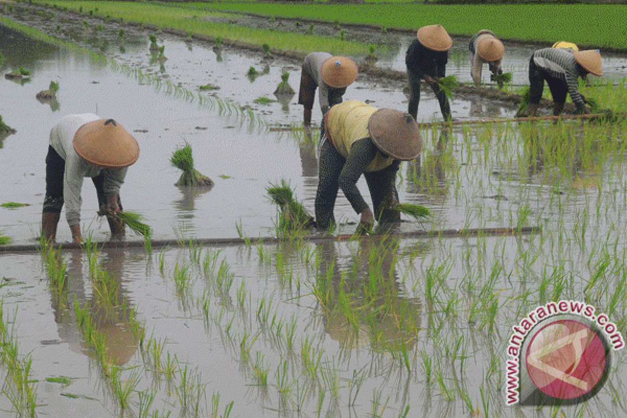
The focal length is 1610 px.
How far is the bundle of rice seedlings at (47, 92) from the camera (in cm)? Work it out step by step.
Edges: (37, 100), (57, 82)
Real size ≈ 33.8 cm
Size in the image = sqrt((57 - 37)^2 + (100 - 82)^2) = 27 px
Depth = focal length * real size / size in the image = 1610 * 33.8 / 27 = 2015.5 cm
